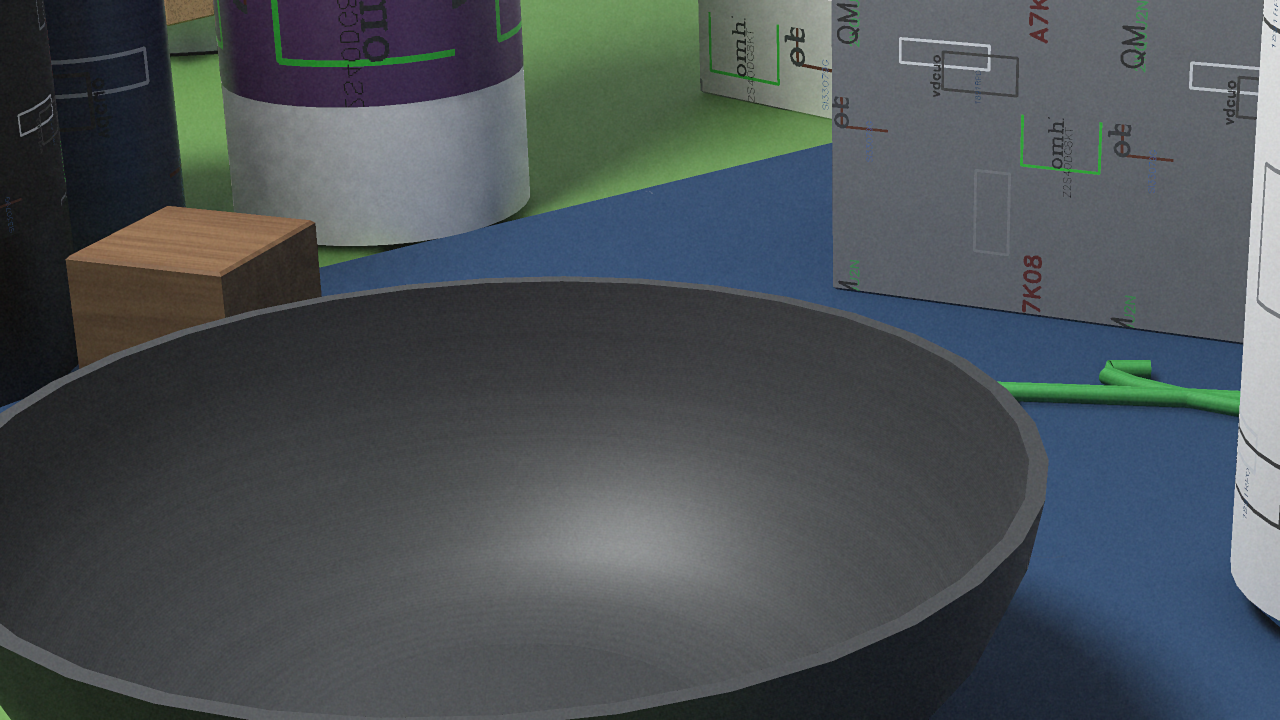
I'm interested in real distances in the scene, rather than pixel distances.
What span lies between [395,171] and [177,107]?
196 mm

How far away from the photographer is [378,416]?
0.460 m

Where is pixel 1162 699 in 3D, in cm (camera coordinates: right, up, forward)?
(9.1, -5.9, 41.6)

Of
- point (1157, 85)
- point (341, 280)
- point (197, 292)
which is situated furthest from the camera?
point (341, 280)

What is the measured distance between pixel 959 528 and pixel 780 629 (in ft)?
0.134

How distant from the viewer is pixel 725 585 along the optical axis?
438 millimetres

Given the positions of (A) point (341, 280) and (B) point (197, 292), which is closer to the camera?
(B) point (197, 292)

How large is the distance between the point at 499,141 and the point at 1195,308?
0.687 ft

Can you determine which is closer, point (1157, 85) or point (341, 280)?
point (1157, 85)

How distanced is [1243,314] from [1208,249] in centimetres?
1.8

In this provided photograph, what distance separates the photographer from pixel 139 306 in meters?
0.535

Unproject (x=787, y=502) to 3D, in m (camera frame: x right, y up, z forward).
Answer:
(0.027, -0.026, 0.441)

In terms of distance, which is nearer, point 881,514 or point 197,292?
point 881,514

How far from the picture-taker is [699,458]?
17.86 inches

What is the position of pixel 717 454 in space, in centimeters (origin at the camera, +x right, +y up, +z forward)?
(1.5, -1.8, 45.2)

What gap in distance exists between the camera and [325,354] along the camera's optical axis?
0.457 m

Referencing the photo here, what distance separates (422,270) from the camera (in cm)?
65.0

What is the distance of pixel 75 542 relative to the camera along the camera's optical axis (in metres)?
0.413

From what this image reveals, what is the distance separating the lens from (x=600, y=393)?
463mm

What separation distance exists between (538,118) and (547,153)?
0.144 ft

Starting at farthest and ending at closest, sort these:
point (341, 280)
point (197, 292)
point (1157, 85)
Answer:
1. point (341, 280)
2. point (1157, 85)
3. point (197, 292)

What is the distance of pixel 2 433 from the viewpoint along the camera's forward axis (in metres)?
0.401

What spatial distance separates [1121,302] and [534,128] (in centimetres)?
26.4
